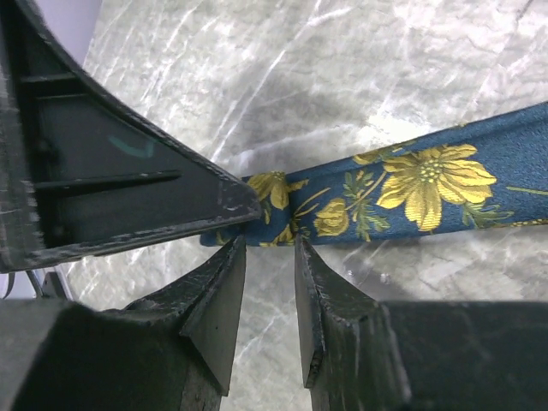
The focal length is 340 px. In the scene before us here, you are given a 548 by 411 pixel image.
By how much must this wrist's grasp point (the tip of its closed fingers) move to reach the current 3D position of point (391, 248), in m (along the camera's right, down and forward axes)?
(0.057, 0.002, 0.006)

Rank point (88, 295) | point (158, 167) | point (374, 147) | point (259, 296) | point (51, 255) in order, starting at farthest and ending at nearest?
point (88, 295)
point (259, 296)
point (374, 147)
point (158, 167)
point (51, 255)

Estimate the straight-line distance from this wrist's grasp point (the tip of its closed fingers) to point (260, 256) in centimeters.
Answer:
6.1

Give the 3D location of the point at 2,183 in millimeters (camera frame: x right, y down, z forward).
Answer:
(-86, -6, 103)

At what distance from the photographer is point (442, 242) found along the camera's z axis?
0.142 m

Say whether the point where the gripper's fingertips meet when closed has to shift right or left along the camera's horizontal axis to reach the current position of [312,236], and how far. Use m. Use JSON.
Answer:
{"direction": "right", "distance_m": 0.021}

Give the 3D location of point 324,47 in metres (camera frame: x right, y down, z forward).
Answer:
(0.026, -0.091, 0.195)

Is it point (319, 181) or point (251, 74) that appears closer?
point (319, 181)

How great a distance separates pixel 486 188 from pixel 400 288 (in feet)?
0.189

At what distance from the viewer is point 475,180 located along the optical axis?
12.1cm

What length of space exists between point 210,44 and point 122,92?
0.160 metres

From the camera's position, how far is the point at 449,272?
139 mm

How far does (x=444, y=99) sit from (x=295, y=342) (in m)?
0.143

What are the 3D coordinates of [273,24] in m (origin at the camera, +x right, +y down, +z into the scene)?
(-0.005, -0.121, 0.225)

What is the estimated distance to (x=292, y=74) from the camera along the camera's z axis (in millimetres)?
209

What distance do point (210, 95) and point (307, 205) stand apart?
14.4cm

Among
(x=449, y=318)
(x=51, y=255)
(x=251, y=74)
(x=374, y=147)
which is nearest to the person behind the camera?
(x=449, y=318)

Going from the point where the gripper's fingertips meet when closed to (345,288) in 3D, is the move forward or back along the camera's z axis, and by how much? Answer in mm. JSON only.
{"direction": "back", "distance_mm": 60}

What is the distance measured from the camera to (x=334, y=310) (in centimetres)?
7.1

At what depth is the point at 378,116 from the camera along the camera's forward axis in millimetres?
167

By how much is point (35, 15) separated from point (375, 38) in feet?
0.483

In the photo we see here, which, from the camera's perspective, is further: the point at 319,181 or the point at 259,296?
the point at 259,296

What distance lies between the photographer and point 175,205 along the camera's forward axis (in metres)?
0.133

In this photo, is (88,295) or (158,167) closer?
(158,167)

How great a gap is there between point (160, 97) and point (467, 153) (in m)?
0.276

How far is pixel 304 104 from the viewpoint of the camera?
0.199 metres

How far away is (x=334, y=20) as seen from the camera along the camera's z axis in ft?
0.630
